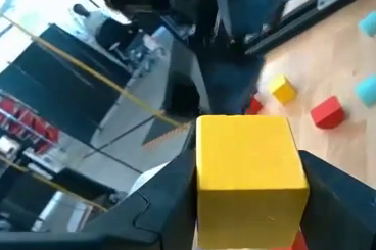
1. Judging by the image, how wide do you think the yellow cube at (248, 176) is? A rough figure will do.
1 in
